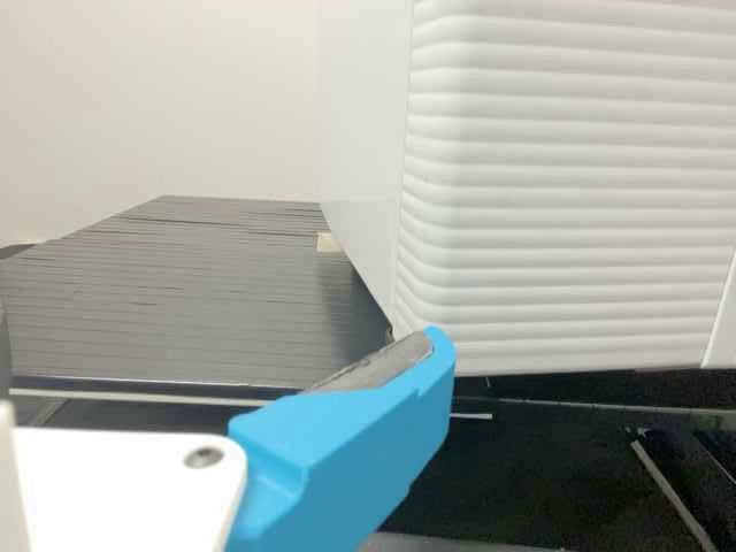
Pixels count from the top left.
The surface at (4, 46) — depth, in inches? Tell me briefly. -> The distance between the lens and the surface at (4, 46) is 30.7 in.
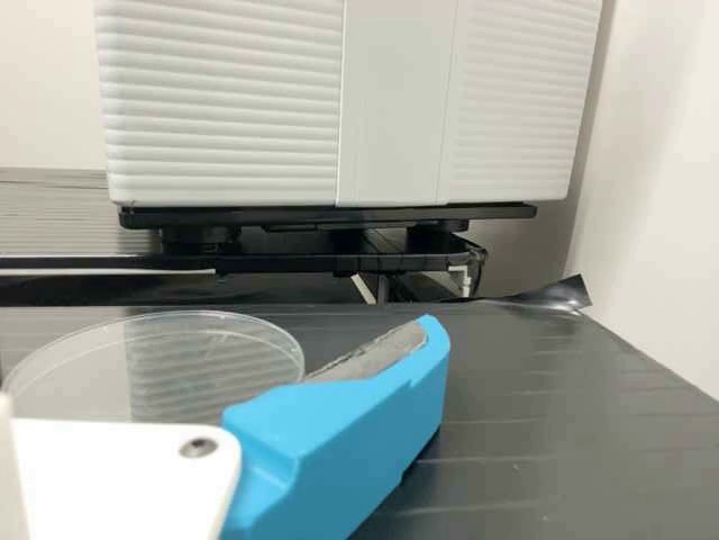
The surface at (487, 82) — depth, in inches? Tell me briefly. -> The distance between the lens and the surface at (487, 82) is 12.0 in.
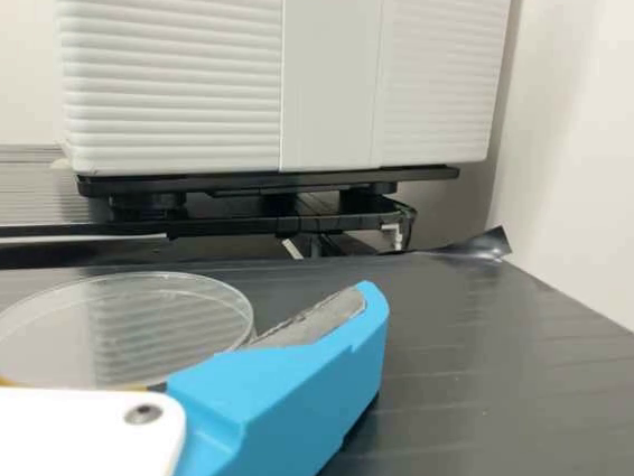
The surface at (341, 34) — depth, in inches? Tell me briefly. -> The distance between the lens and the surface at (341, 34) is 12.3 in.
